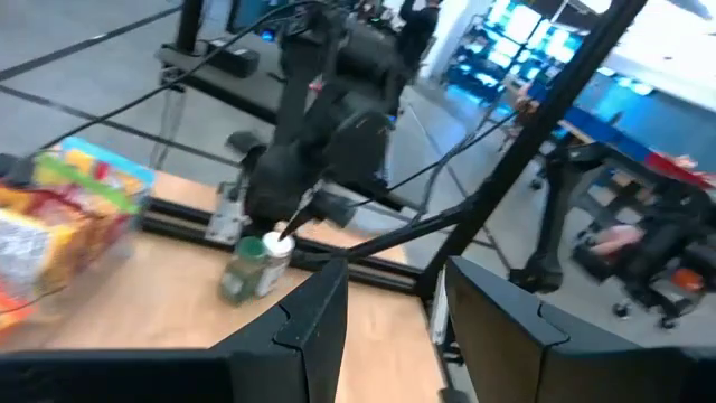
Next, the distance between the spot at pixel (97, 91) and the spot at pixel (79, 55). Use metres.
About 0.55 metres

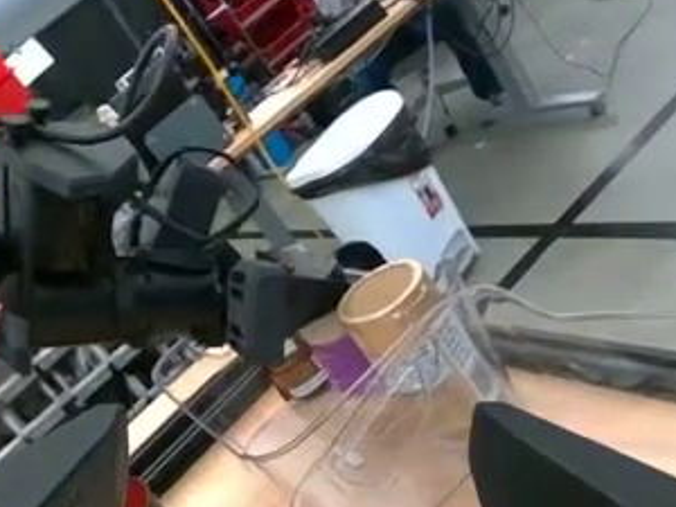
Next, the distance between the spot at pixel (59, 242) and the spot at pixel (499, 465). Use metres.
About 0.32 metres

